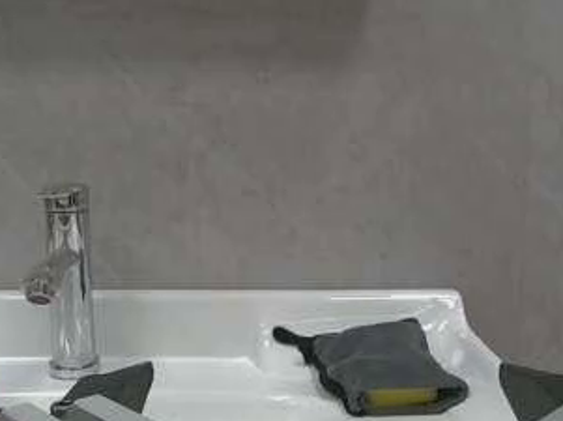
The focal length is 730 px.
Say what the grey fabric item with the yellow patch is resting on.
On the white sink
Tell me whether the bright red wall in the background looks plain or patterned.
The wall is grey, not red; it's mottled.
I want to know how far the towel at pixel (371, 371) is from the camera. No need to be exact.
651 mm.
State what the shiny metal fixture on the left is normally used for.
Dispensing water
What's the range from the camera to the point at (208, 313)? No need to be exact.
783 mm.
